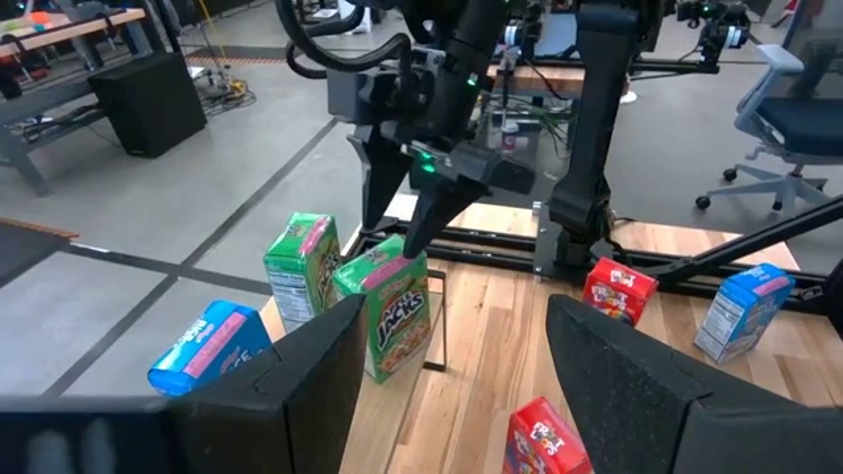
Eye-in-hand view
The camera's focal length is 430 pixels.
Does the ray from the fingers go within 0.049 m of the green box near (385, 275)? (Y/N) N
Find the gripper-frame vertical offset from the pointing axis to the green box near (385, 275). down by 3.5 in
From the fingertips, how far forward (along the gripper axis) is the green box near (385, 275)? approximately 8.6 in
